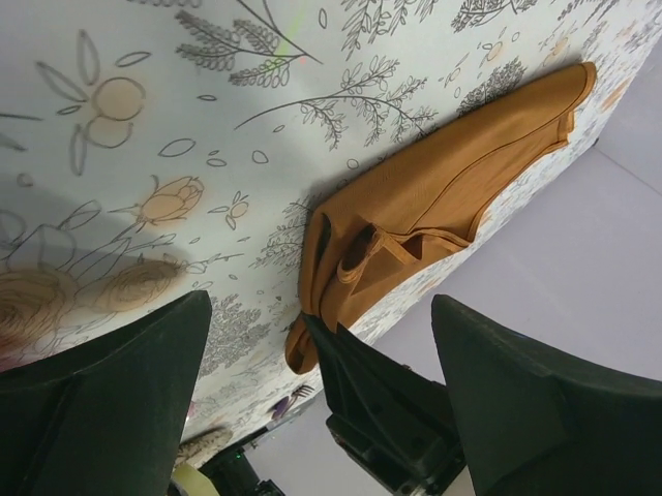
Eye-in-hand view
**Question:** How far is the spot at pixel x=600, y=28 from the spot at pixel x=552, y=309, in cm?
**Answer:** The distance is about 57.7 cm.

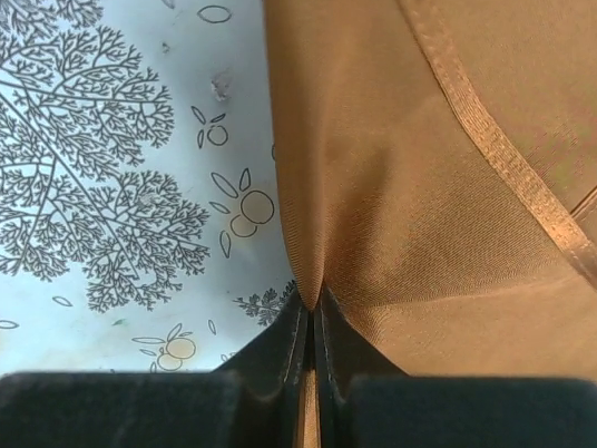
**Question:** How far is the spot at pixel x=407, y=1 from the spot at pixel x=213, y=236, in cm?
**Answer:** The distance is about 8.4 cm.

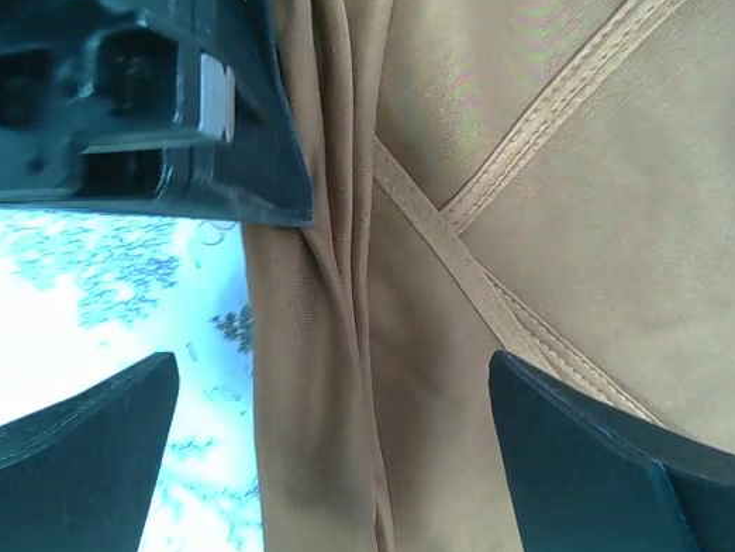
**Question:** How far is the spot at pixel x=187, y=452 from the spot at pixel x=497, y=399, in cm?
**Answer:** The distance is about 11.1 cm.

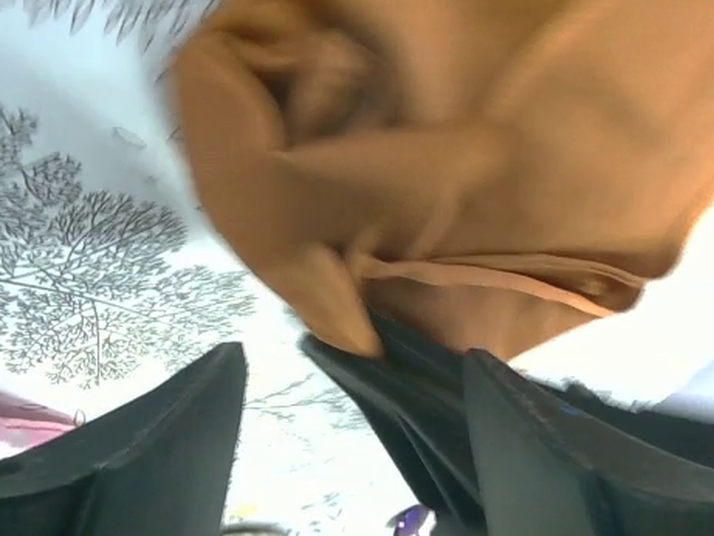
**Question:** How far is the spot at pixel x=375, y=318 from the spot at pixel x=559, y=251, in cm?
**Answer:** The distance is about 9.5 cm.

